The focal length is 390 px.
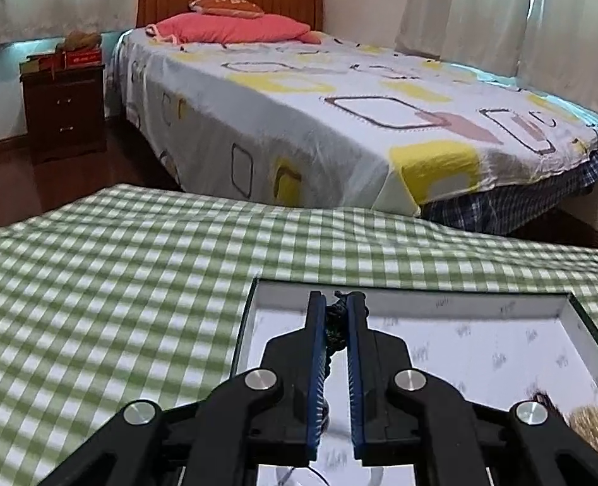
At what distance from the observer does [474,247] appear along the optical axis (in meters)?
0.491

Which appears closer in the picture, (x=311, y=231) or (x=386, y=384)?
(x=386, y=384)

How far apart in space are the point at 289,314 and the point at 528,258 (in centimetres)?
35.5

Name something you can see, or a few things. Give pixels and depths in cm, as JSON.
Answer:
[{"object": "bed", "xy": [337, 117], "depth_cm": 65.5}, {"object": "green checked tablecloth", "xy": [84, 306], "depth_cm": 32.4}]

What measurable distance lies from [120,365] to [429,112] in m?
0.782

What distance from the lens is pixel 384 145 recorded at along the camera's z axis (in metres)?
0.557

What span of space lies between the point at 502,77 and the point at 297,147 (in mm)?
1443

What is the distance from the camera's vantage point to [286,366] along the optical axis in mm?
84

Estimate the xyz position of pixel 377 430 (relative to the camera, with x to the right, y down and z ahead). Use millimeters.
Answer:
(14, 34, 64)

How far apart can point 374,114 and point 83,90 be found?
1.614 m

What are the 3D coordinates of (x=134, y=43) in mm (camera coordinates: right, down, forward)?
(-818, -930, 1581)

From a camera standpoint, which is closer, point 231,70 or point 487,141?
point 487,141

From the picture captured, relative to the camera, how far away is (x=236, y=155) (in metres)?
0.845

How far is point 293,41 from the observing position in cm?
199.9

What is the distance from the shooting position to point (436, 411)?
6.4cm

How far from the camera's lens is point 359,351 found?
87 millimetres

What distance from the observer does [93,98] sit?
1677mm

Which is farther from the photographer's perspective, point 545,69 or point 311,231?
point 545,69
